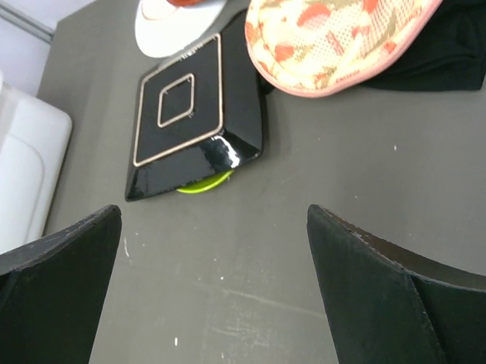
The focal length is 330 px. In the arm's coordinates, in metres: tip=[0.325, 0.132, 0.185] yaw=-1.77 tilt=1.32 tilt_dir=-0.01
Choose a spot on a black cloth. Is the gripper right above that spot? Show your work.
Black cloth: at (445, 59)
Going straight down, the gripper lands at: (332, 253)
Gap right in the picture ≈ 0.113 m
Gap up in the picture ≈ 0.132 m
Picture right, in the arm's axes = (cos(yaw), sin(yaw)) = (cos(-1.77), sin(-1.77)) = (-0.198, -0.980)
Picture up, in the arm's axes = (-sin(yaw), cos(yaw)) = (0.980, -0.198)
Move = gap right × picture right + gap up × picture up = 0.113 × (-0.198, -0.980) + 0.132 × (0.980, -0.198) = (0.107, -0.137) m
Target = tip + move = (0.325, 0.132) + (0.107, -0.137) = (0.432, -0.005) m
Length of the move = √(0.107² + (-0.137)²) = 0.174 m
Lined up (within 0.02 m)? 0.174 ≥ 0.02, so no
